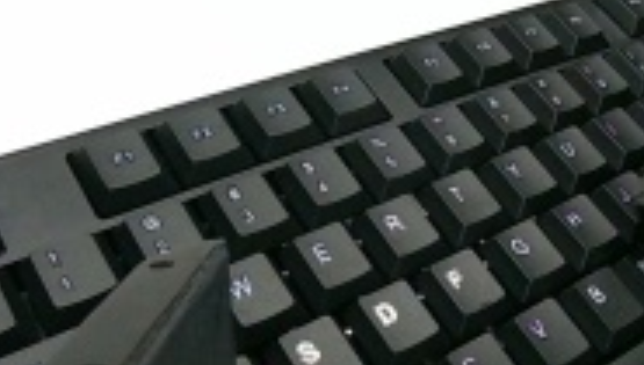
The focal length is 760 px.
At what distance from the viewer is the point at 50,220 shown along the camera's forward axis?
16.0 centimetres

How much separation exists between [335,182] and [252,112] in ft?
0.088

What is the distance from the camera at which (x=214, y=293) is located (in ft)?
0.294

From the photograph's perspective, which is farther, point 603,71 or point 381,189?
point 603,71

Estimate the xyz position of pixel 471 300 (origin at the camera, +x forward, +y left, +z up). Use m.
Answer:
(0.159, -0.032, -0.026)

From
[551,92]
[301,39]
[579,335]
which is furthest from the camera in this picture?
[301,39]

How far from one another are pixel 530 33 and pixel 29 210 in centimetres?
14.3

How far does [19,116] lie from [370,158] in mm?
91

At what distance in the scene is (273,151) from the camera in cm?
17.9

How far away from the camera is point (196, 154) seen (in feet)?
0.563

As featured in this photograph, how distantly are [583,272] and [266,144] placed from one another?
3.18 inches

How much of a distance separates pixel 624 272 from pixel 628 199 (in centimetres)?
2.3

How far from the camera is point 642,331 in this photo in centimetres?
16.5

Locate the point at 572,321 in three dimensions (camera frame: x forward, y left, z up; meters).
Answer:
(0.164, -0.057, -0.032)

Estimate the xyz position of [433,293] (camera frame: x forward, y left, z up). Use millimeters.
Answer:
(161, -24, -24)

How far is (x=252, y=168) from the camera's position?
17.5 cm

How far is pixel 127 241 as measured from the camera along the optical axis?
0.158 metres

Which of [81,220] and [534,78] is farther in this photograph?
[534,78]

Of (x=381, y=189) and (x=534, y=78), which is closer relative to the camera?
(x=381, y=189)

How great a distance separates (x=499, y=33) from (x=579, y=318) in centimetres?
9.4

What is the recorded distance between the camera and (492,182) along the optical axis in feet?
0.604

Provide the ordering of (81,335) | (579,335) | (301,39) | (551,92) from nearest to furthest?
(81,335)
(579,335)
(551,92)
(301,39)

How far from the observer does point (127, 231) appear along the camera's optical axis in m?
0.158
